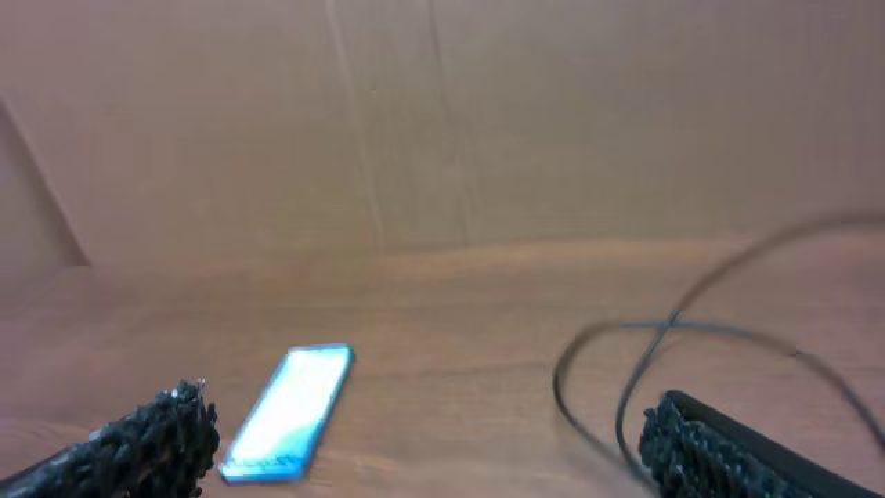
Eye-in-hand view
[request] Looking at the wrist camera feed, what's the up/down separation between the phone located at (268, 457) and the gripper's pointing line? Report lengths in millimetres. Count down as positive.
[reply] 241
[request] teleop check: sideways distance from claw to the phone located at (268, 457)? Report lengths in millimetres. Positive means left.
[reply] 142
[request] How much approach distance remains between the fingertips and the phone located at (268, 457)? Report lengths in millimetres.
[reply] 192
